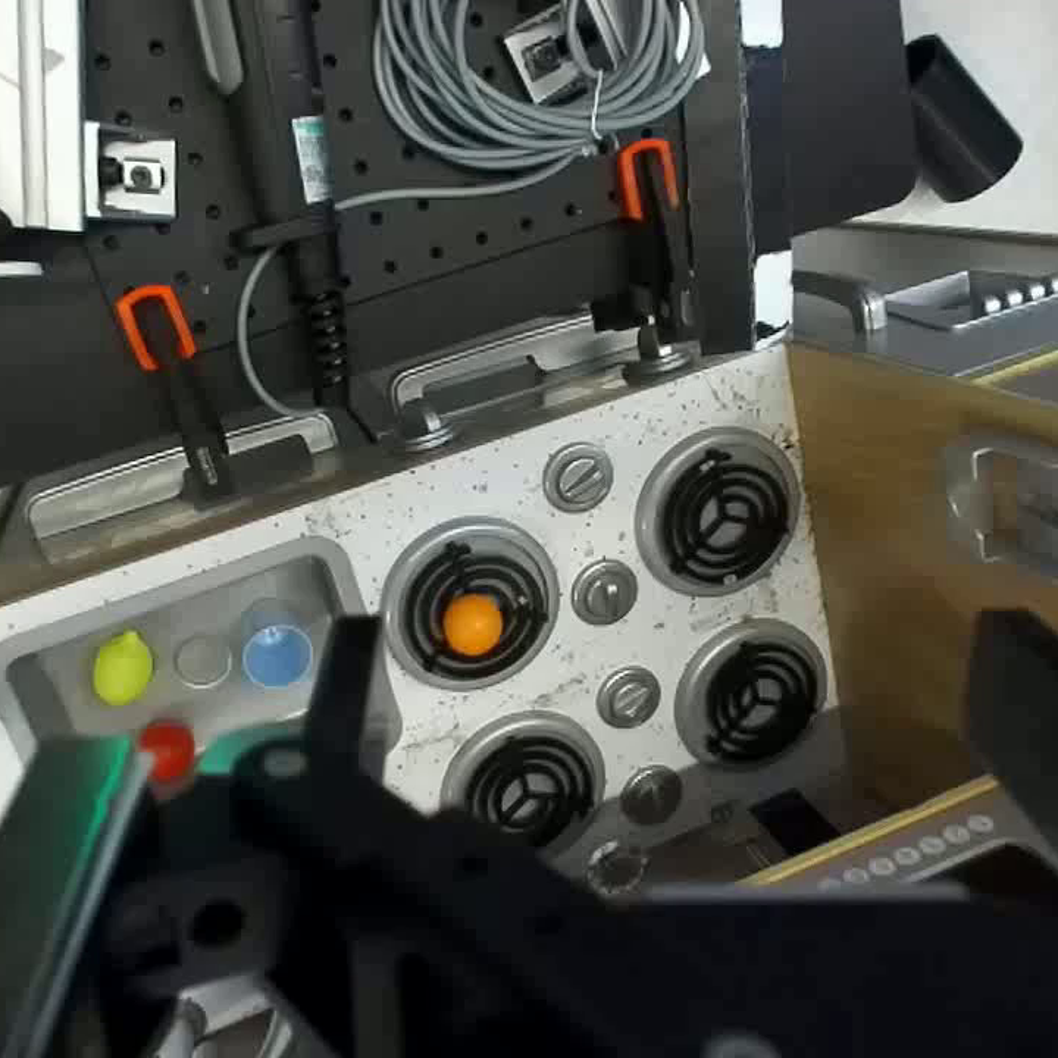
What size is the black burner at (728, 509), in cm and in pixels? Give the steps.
True size ≈ 9.8 cm
Edge pixels: (696, 582), (748, 465)
Apparent size = √((748 − 696)² + (582 − 465)²) = 128 px
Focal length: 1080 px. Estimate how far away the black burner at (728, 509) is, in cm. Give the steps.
Distance from the camera = focal length × true size ÷ apparent size = 1080 × 9.8 ÷ 128 = 82.7 cm
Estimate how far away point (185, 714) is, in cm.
82.8
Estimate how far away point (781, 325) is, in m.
0.63
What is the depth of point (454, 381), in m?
0.87
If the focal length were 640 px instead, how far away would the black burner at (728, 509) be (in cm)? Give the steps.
Distance from the camera = focal length × true size ÷ apparent size = 640 × 9.8 ÷ 128 = 49.0 cm
